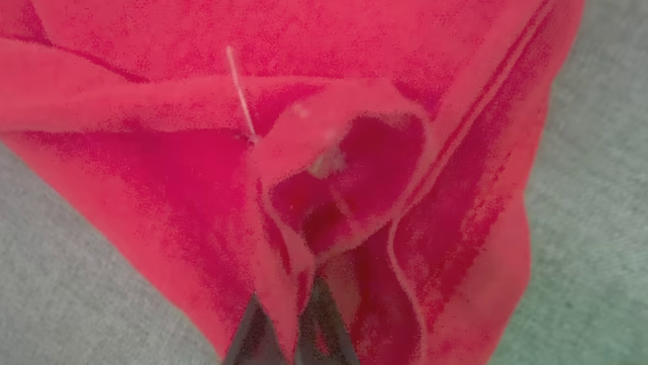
Which has more distance from the camera: point (634, 262) or point (63, 310)?
a. point (63, 310) b. point (634, 262)
-> a.
Point (634, 262) to point (334, 47), how far?
a. 4 cm b. 8 cm
-> b.
Looking at this photo, what's the depth of point (186, 266)?
a. 24 cm b. 12 cm c. 3 cm d. 6 cm
-> b.
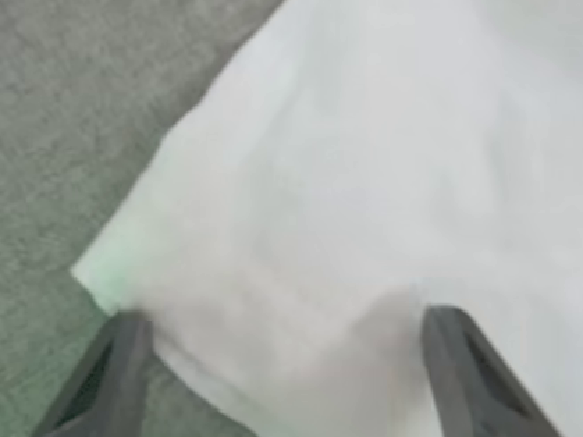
Which has more distance from the camera: point (114, 409) or point (355, 20)?
a. point (114, 409) b. point (355, 20)
-> b.
Point (171, 95) to point (114, 409), how far?
a. 7 cm b. 3 cm
-> a.
Looking at this photo, what's the depth of point (171, 95)?
a. 13 cm b. 25 cm
-> a.
